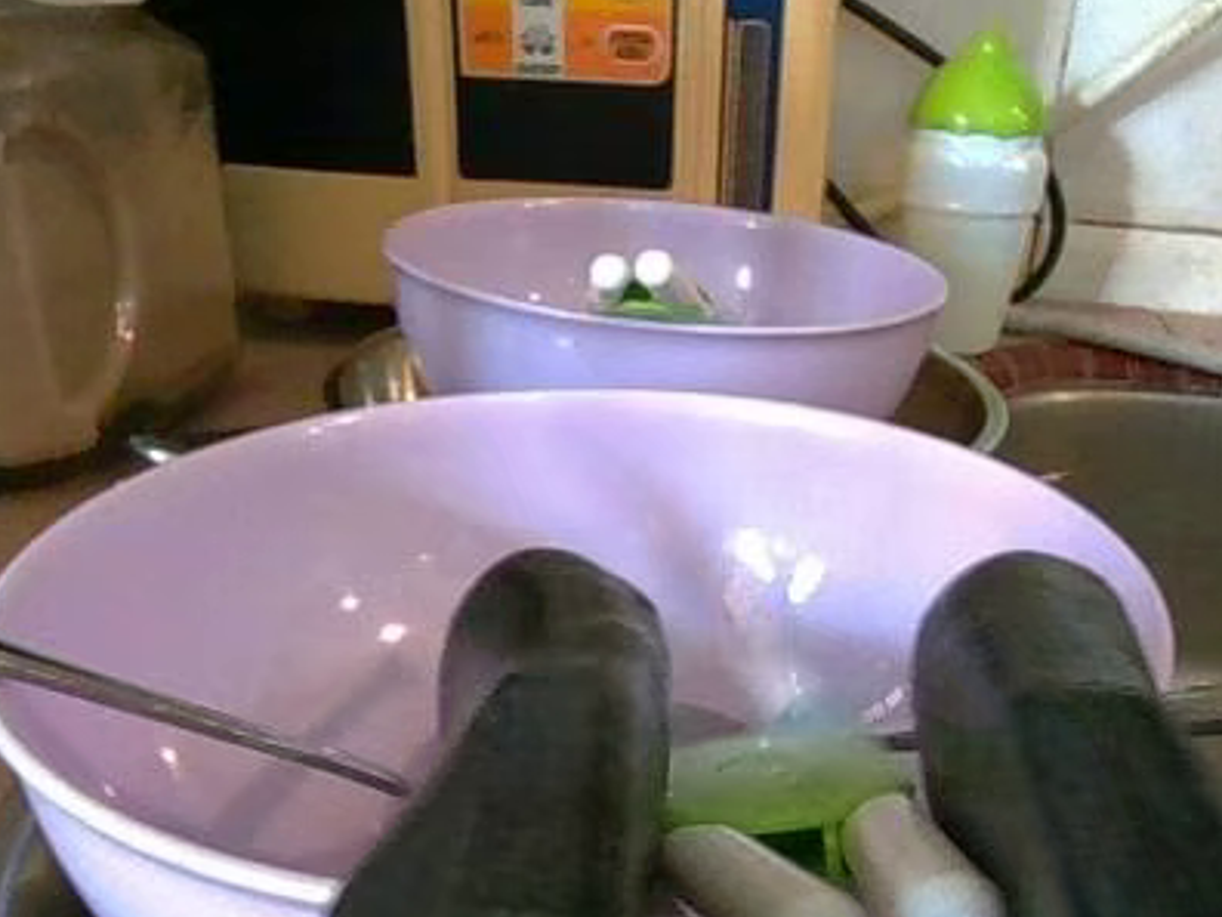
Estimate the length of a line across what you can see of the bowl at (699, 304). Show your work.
True size ≈ 12.7 cm
Endpoints: (397, 287), (933, 318)
Apparent size = √((933 - 397)² + (318 - 287)²) = 537 px
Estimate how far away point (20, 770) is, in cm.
11.9
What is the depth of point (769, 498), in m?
0.225
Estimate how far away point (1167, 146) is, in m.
0.532
